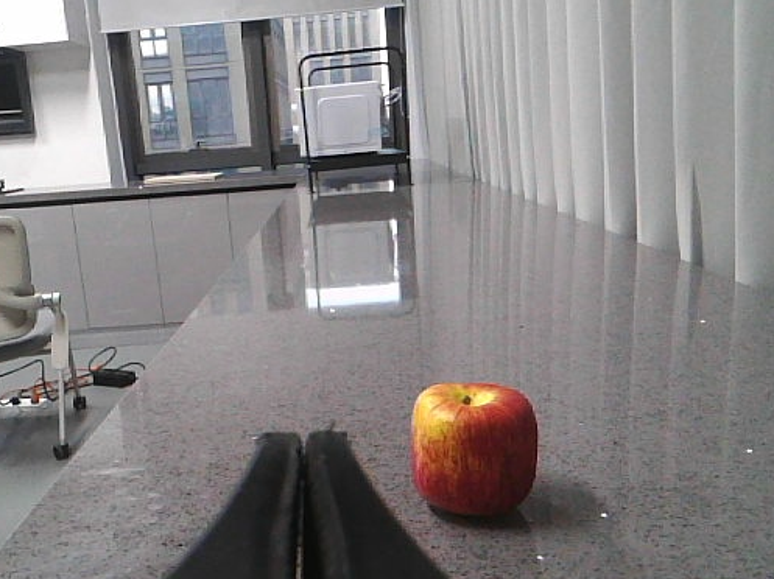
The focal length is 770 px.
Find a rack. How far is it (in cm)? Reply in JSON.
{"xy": [352, 159], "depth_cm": 256.7}
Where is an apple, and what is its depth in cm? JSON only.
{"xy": [475, 445], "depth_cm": 38.4}
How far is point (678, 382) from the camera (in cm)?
58.0
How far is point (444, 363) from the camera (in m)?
0.67
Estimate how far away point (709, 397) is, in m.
0.55
